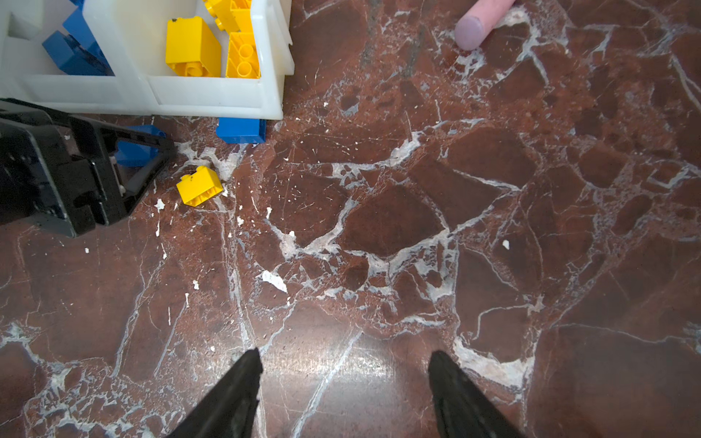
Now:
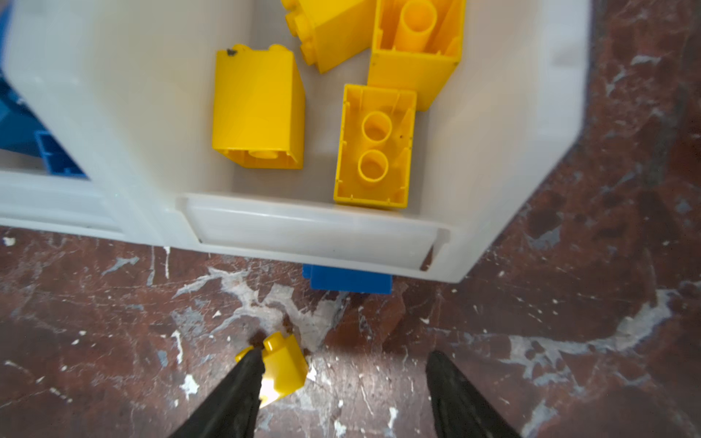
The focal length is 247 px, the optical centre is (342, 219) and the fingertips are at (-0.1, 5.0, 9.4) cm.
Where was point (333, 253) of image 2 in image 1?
[219, 104]
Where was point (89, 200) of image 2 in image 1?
[111, 85]
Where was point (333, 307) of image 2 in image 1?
[237, 156]
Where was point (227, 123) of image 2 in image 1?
[172, 51]
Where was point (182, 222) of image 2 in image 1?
[149, 89]
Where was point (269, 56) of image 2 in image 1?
[191, 20]
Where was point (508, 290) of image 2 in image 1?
[331, 139]
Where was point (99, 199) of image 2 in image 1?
[115, 83]
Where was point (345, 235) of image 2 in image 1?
[220, 90]
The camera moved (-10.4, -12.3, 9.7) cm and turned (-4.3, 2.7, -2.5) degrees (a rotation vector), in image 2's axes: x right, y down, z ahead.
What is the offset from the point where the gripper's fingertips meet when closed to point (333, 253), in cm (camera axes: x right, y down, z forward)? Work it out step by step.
Same point in image 1: (219, 104)
Lens distortion: small, but non-square pixels can throw off triangulation
Depth by eye ≈ 9.7 cm
Right of the camera = (x - centre x) × depth / focal length = (333 - 342) × 9.7 / 247 = -0.4 cm
Down from the camera = (y - centre y) × depth / focal length = (253 - 219) × 9.7 / 247 = 1.3 cm
Offset = (right, down, depth) - fingertips = (-0.4, 1.3, 9.7) - (-0.1, 5.0, 9.4) = (-0.3, -3.7, 0.3) cm
Between the fingers? no
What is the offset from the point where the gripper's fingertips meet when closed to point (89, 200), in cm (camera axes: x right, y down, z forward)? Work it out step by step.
Same point in image 1: (111, 85)
Lens distortion: small, but non-square pixels can throw off triangulation
Depth by eye ≈ 9.3 cm
Right of the camera = (x - centre x) × depth / focal length = (89 - 342) × 9.3 / 247 = -9.5 cm
Down from the camera = (y - centre y) × depth / focal length = (200 - 219) × 9.3 / 247 = -0.7 cm
Offset = (right, down, depth) - fingertips = (-9.5, -0.7, 9.3) - (-0.1, 5.0, 9.4) = (-9.4, -5.7, -0.1) cm
Between the fingers? no
